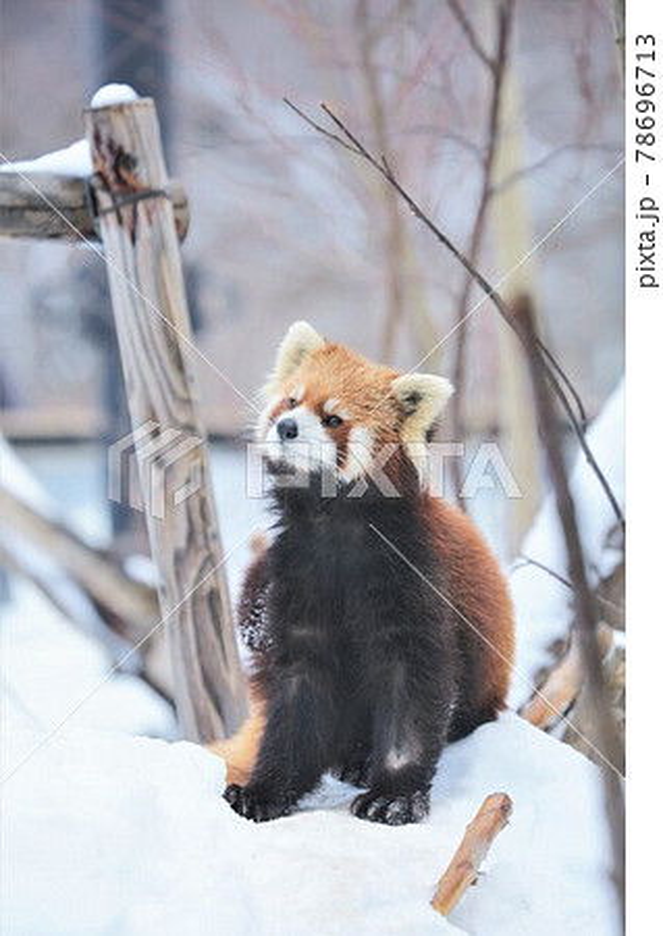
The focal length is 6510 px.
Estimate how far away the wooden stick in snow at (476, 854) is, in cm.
594.7
